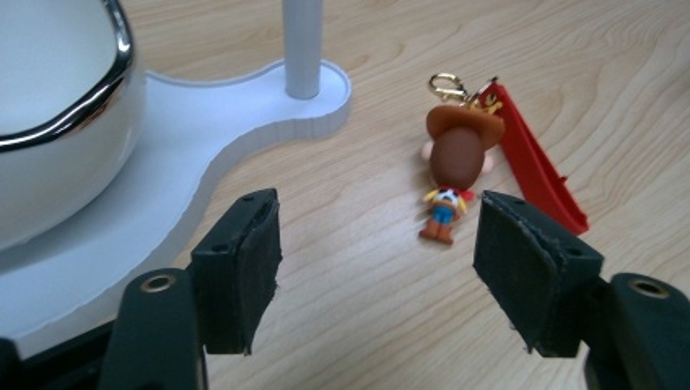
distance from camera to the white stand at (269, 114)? Approximately 7.7 in
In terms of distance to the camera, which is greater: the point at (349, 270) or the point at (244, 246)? The point at (349, 270)
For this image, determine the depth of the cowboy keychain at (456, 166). Approximately 6.8 in
